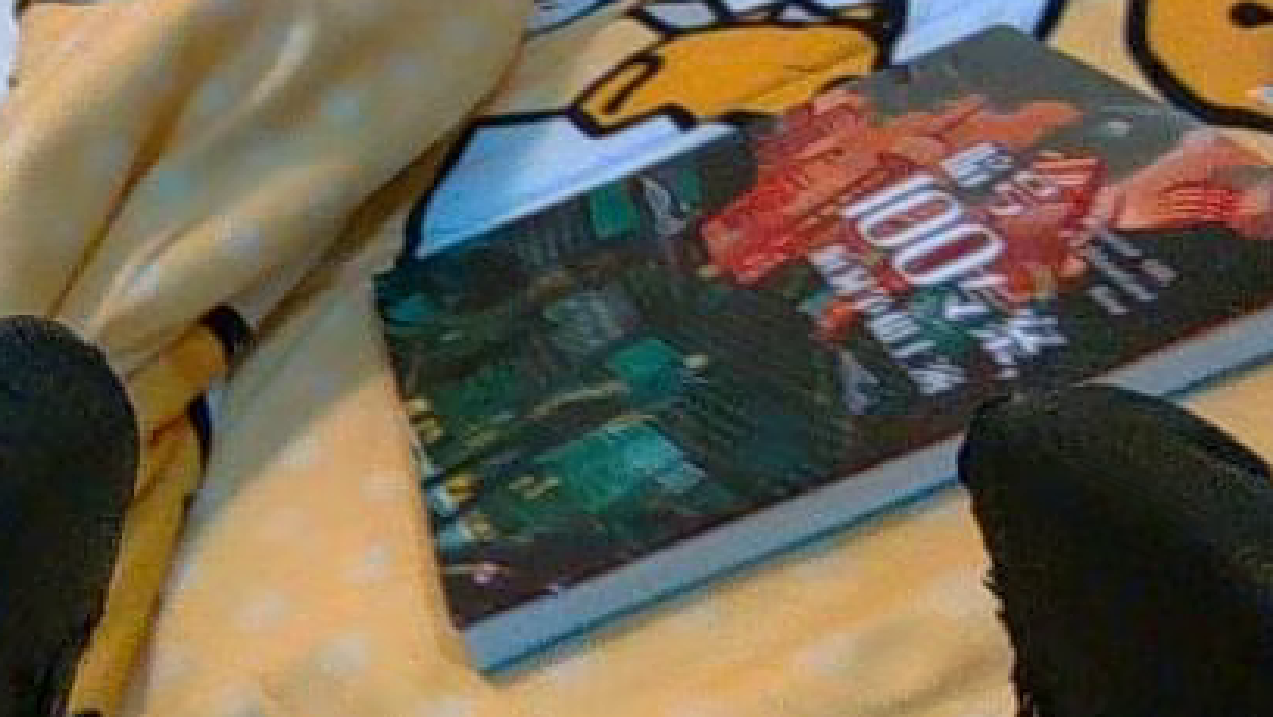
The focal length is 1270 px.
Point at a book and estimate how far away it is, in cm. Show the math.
Pixel: (678, 375)
Endpoints: (422, 475), (1238, 147)
Size in the image = sqrt((1238 - 422)^2 + (475 - 147)^2) = 879 px
Real size ≈ 19.5 cm
Distance from the camera = focal length * real size / size in the image = 1270 * 19.5 / 879 = 28.2 cm
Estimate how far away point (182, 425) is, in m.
0.333
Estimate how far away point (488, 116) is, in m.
0.411
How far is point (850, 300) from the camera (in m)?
0.290
